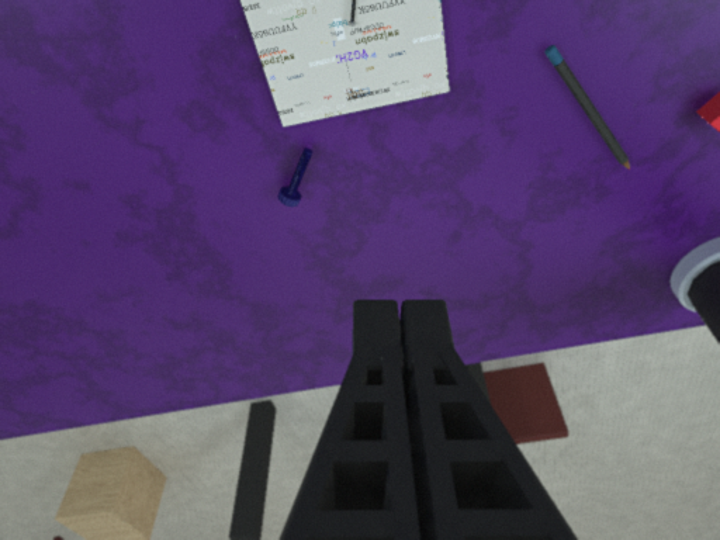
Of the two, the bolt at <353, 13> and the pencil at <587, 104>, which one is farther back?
the pencil
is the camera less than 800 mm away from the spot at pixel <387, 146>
yes
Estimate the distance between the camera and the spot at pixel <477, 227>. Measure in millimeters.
approximately 470 mm
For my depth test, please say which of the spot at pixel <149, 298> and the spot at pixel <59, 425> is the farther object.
the spot at pixel <59, 425>
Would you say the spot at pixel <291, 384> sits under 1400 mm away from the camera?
yes
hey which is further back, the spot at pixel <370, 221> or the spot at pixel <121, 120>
the spot at pixel <370, 221>
